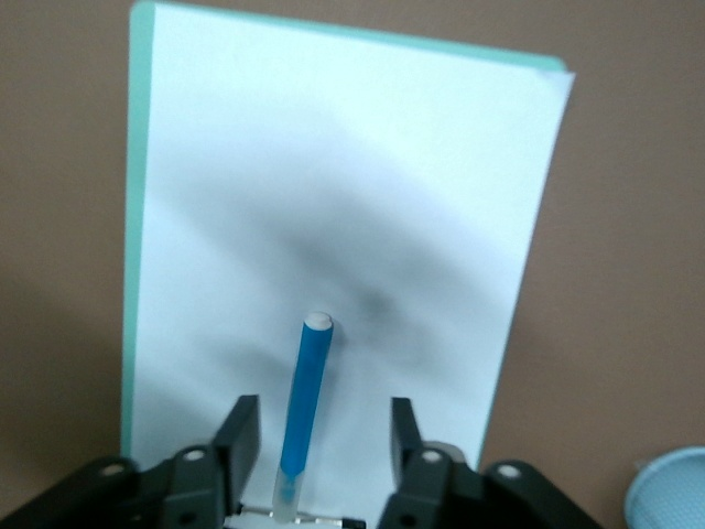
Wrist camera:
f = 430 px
**Question:** camera to the blue marker distance pls
In cm, please. Answer in a sentence.
**Answer:** It's 23.9 centimetres away.

**Question:** Estimate the camera's range to point column 448, row 197. In cm, please. Answer in a sentence.
**Answer:** It's roughly 22.5 centimetres from the lens.

**Question:** From where this photo was taken, how far away is point column 193, row 263? In cm, please. Tell me briefly.
**Answer:** 23.6 centimetres.

